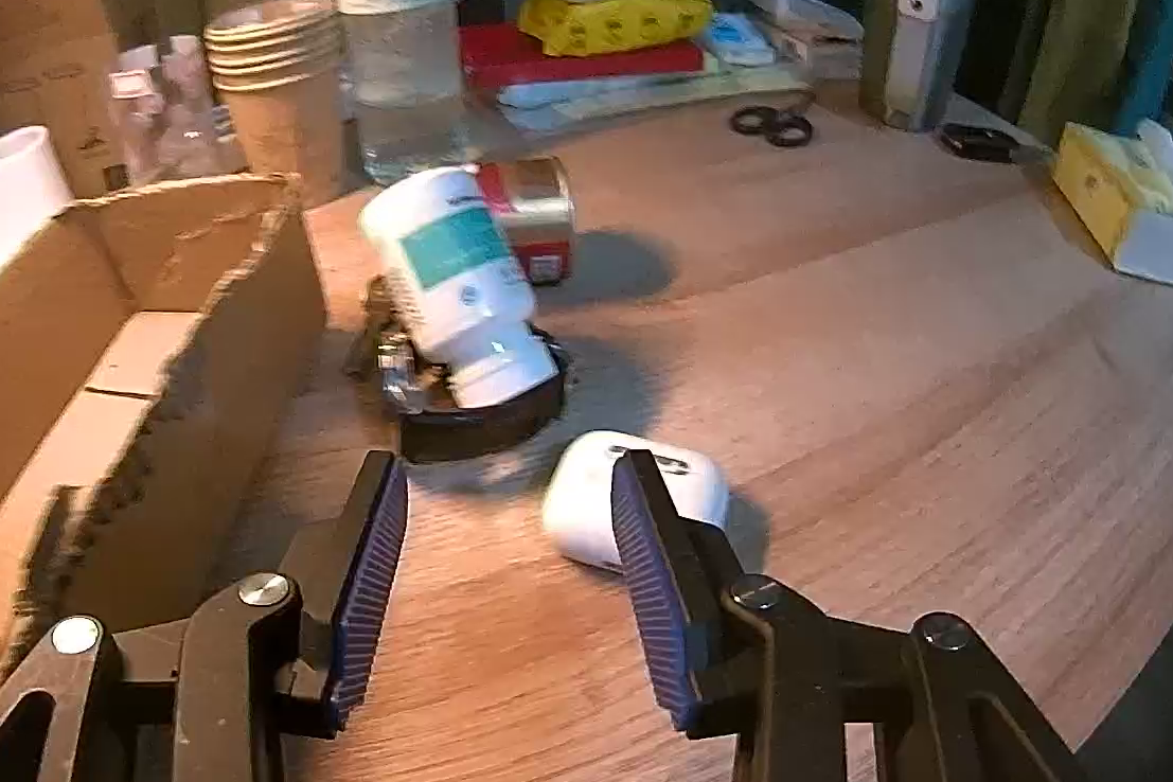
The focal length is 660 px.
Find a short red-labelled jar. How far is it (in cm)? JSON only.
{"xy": [534, 218], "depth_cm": 25.8}
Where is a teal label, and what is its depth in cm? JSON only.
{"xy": [460, 282], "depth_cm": 19.9}
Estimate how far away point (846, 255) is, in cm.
29.7
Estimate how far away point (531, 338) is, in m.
0.211
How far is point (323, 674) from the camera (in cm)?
6.5
